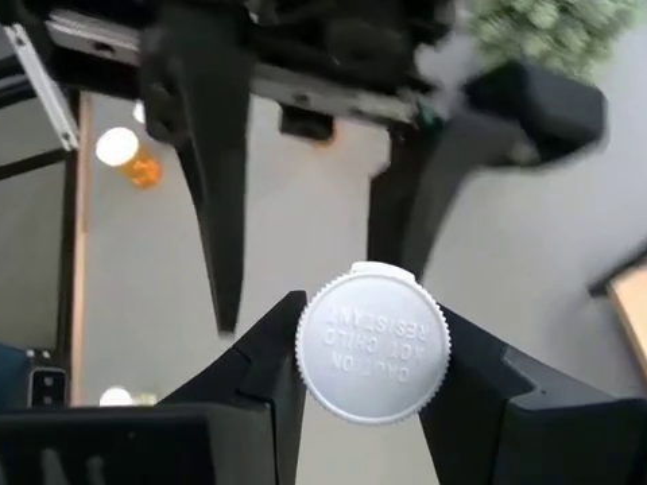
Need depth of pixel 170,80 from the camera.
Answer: It's 12.1 cm away.
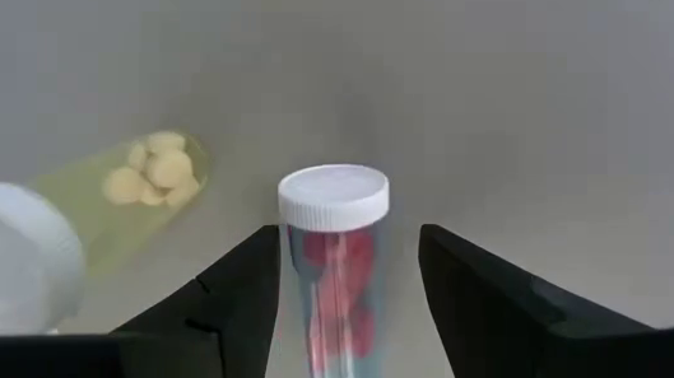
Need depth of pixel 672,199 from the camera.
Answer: It's 10.4 cm away.
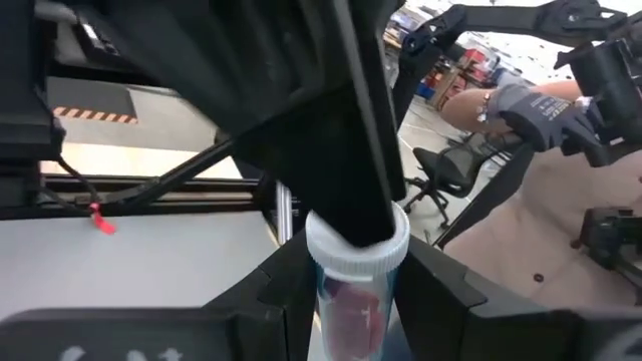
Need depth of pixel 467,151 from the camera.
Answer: It's 308.3 cm away.
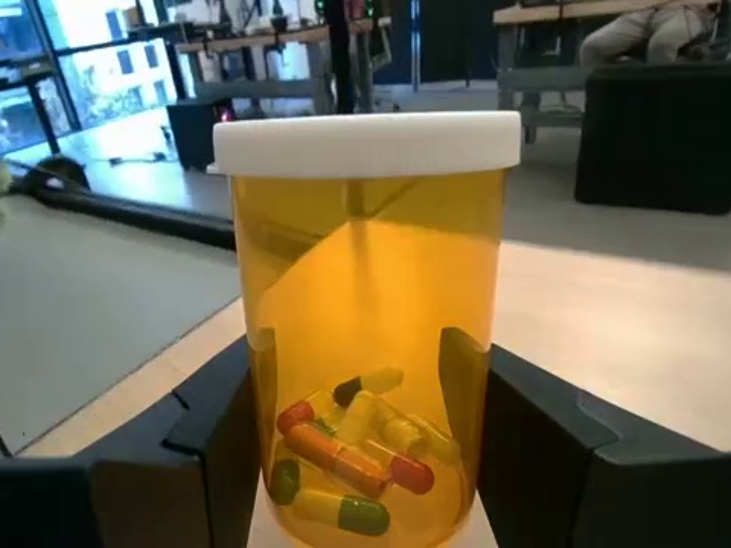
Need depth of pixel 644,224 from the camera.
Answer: It's 221.1 cm away.
